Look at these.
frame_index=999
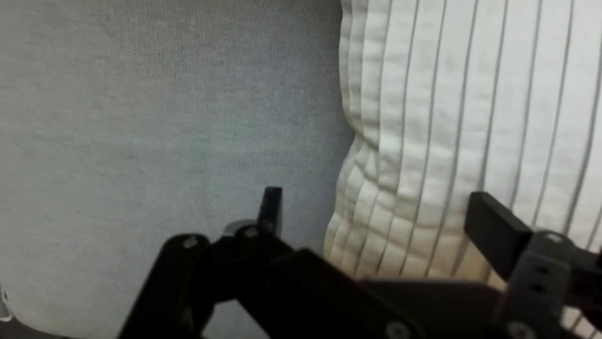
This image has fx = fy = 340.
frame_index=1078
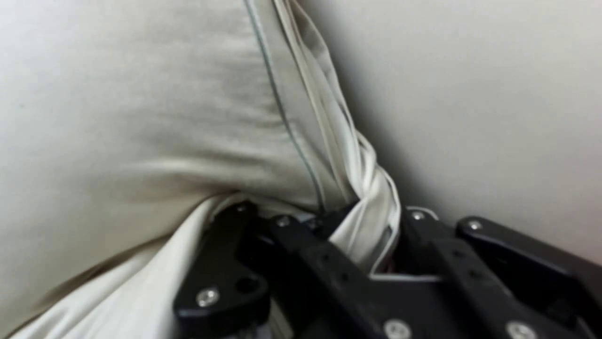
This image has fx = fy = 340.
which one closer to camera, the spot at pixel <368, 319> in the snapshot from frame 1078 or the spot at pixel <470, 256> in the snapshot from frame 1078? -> spot at pixel <368, 319> in the snapshot from frame 1078
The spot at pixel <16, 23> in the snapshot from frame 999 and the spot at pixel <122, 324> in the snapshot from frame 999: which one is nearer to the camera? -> spot at pixel <16, 23> in the snapshot from frame 999
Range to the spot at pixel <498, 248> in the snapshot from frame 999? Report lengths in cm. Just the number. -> 13.3
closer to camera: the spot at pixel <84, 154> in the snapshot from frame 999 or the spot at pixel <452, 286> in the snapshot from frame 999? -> spot at pixel <452, 286> in the snapshot from frame 999
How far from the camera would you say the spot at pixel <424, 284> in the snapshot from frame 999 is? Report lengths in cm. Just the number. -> 9.5
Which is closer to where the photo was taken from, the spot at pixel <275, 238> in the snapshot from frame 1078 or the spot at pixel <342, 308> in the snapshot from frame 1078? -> spot at pixel <342, 308> in the snapshot from frame 1078
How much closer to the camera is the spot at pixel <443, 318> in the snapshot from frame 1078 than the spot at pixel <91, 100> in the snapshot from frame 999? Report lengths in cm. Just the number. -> 24.1
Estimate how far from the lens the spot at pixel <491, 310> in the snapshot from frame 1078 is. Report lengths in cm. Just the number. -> 7.4
